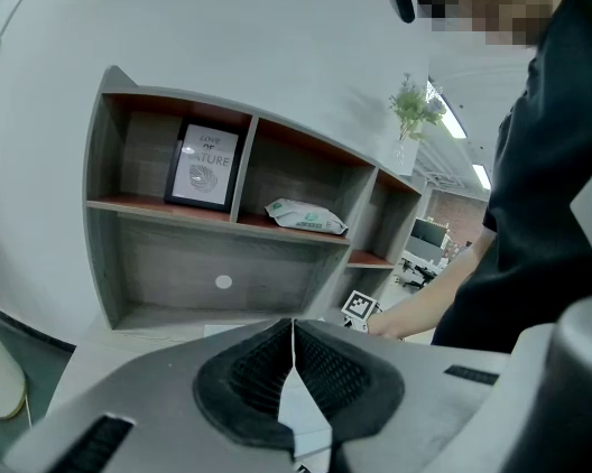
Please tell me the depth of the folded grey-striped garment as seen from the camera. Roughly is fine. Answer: I can't find the folded grey-striped garment in this picture.
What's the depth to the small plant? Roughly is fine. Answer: Estimated at 0.36 meters.
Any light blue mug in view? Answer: no
